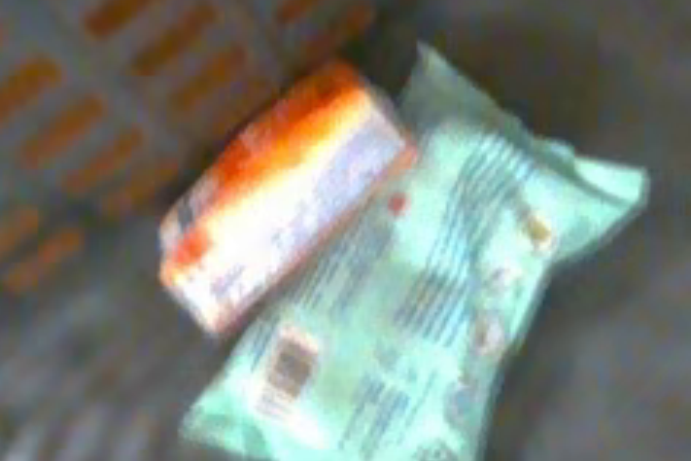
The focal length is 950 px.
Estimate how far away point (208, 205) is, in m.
0.257
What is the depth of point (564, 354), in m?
0.277
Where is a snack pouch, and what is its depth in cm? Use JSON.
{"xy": [348, 398], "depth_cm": 25.6}
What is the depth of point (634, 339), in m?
0.275
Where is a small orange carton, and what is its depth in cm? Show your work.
Pixel: (325, 150)
Edge pixels: (169, 291), (380, 97)
Span in the image = sqrt((380 - 169)^2 + (291 - 97)^2) = 287 px
Actual span ≈ 7.6 cm
Depth = focal length * actual span / span in the image = 950 * 7.6 / 287 = 25.2 cm
